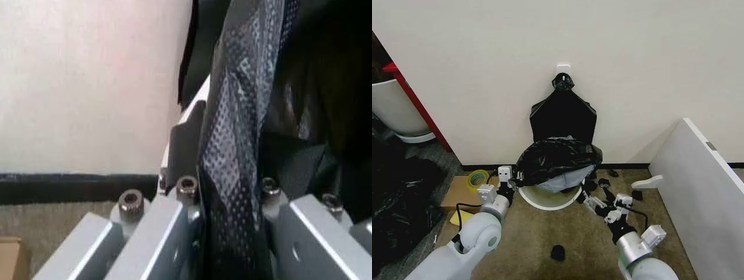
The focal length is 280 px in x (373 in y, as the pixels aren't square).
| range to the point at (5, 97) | 34.2 cm |
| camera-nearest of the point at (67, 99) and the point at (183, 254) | the point at (183, 254) |
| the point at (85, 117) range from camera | 38.0 cm |
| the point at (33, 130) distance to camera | 37.7 cm |
